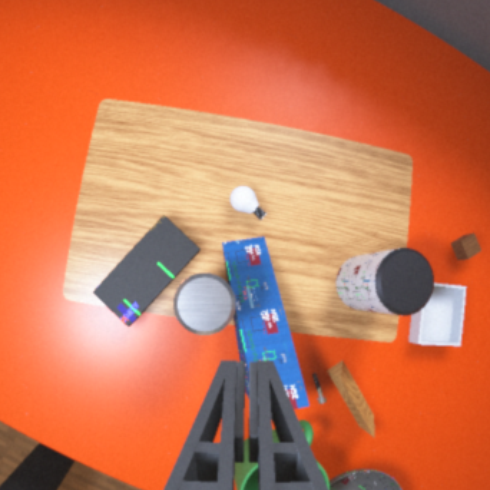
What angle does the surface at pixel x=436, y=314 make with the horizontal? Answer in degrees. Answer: 0
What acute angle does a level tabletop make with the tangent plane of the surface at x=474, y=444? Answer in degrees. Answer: 0
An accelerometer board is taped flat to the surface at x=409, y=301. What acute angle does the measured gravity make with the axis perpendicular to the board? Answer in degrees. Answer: 0
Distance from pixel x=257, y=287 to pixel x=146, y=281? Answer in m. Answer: 0.118
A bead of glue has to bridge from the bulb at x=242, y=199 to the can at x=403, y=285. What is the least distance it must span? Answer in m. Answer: 0.109
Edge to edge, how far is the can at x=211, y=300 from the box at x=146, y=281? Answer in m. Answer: 0.010
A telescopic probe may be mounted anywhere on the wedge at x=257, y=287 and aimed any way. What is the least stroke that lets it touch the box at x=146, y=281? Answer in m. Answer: 0.026
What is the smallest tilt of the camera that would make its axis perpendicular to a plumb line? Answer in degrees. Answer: 81
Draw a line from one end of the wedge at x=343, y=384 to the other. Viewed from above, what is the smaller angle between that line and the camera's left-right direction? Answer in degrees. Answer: 59
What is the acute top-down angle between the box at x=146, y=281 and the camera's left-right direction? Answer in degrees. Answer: 47
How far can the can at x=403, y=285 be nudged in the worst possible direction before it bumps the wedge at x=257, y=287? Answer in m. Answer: 0.076
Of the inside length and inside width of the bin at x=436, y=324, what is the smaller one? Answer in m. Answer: 0.058
